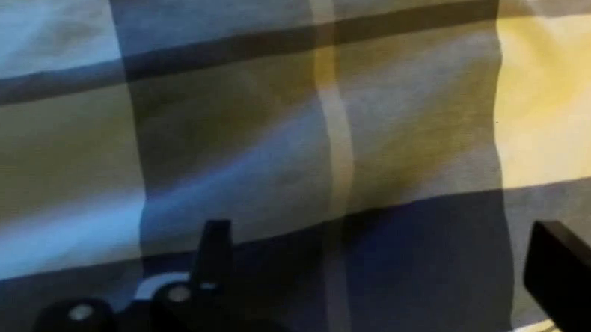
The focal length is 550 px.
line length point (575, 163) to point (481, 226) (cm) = 5.5
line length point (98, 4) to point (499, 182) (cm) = 17.4
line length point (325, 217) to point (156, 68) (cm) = 8.5
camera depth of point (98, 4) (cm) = 19.3
